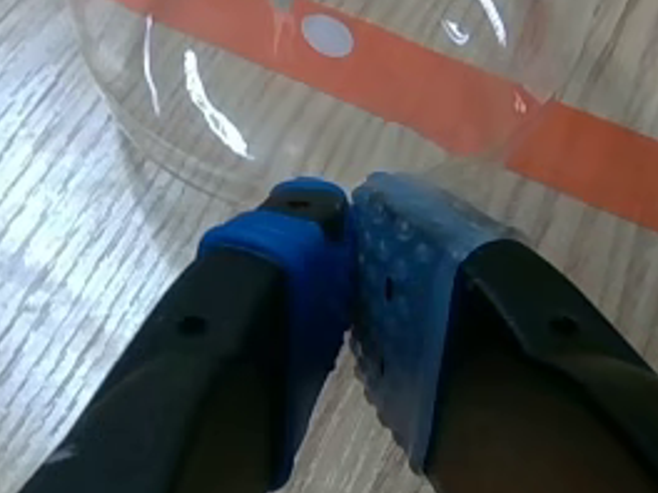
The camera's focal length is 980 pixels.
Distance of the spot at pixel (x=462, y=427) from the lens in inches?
4.8 in
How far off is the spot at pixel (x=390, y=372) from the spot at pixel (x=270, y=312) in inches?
1.2 in
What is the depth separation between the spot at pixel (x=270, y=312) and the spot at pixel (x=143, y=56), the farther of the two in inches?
3.3 in
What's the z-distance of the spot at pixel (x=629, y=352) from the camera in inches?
4.1 in
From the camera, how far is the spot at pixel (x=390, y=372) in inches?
5.4 in
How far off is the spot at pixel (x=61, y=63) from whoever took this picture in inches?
7.9 in
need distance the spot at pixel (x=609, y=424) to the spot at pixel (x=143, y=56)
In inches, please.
5.4 in
